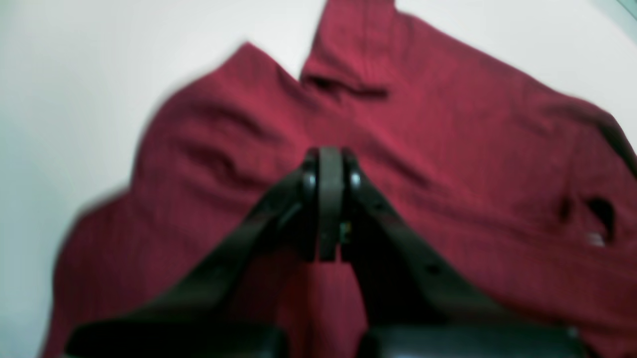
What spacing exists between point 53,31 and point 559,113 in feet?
1.246

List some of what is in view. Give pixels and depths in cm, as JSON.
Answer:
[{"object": "t-shirt", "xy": [448, 149], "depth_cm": 21.2}]

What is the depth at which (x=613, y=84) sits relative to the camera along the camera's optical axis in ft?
0.792

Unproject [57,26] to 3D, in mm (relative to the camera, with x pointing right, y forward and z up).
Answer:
(-173, 171, 101)

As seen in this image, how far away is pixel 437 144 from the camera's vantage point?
0.696ft

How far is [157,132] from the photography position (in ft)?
0.559

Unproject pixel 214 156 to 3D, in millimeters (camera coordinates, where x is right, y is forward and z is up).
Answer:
(-70, 175, 16)

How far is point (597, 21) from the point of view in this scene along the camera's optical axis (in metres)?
0.261

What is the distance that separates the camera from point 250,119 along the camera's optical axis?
183mm

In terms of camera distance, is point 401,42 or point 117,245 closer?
point 117,245

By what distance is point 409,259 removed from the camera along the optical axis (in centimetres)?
6.4

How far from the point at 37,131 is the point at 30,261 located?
74mm

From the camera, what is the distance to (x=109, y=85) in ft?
0.550

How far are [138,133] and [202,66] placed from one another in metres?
0.061

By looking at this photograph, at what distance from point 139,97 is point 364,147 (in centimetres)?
15.1

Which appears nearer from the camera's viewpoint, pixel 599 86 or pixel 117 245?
pixel 117 245

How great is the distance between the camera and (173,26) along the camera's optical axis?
0.185m

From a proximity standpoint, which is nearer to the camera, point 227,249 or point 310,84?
point 227,249
